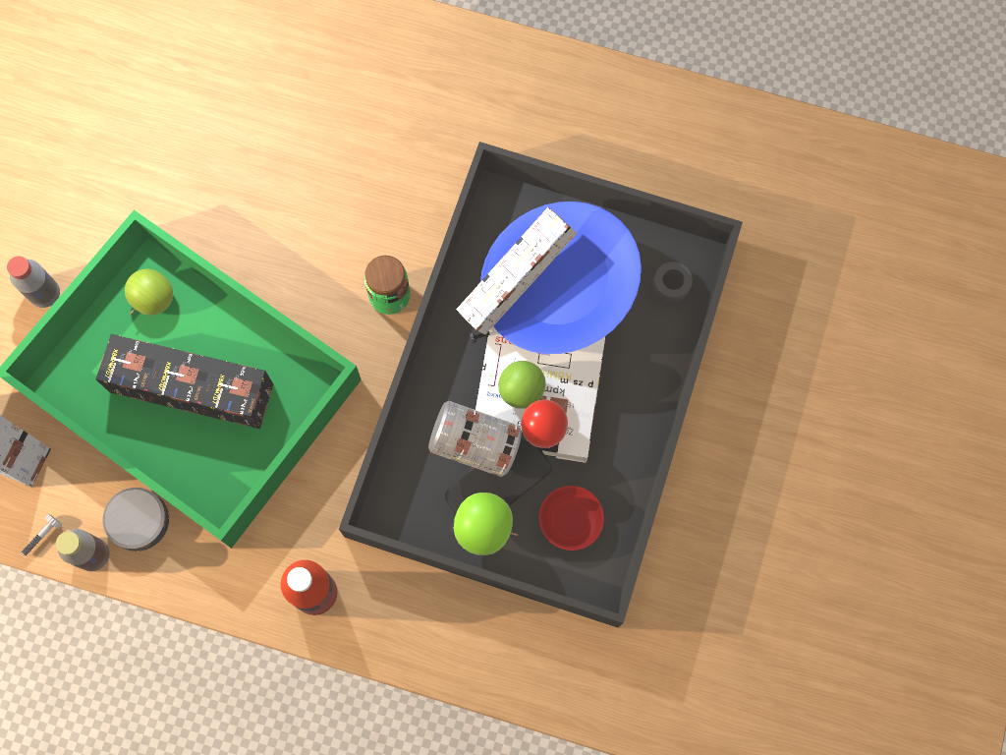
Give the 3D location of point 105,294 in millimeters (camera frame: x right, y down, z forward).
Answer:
(-583, -122, 1898)

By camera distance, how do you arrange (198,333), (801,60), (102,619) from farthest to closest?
(801,60)
(102,619)
(198,333)

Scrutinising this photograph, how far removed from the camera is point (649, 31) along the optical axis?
9.900ft

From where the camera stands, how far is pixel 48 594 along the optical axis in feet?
8.70

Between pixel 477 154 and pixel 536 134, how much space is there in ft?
0.45

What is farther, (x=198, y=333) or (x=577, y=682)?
(x=198, y=333)

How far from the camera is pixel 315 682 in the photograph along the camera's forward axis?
2612 millimetres

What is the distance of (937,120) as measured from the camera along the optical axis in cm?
296.6

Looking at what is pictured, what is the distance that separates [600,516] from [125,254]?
789 mm

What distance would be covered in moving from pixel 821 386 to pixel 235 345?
85.4 centimetres

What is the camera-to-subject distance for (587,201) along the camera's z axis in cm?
194.3

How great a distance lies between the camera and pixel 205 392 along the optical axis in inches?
70.26

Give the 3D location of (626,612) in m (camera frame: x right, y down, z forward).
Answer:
(0.163, 0.312, 1.713)

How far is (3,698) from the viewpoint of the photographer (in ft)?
8.52

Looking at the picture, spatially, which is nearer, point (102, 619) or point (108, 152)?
point (108, 152)

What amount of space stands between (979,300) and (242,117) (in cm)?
114.4

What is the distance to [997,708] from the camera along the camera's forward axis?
1759 mm

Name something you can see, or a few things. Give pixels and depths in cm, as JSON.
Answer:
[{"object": "bottle", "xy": [308, 587], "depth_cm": 164.1}, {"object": "bowl", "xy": [571, 517], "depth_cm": 181.4}]
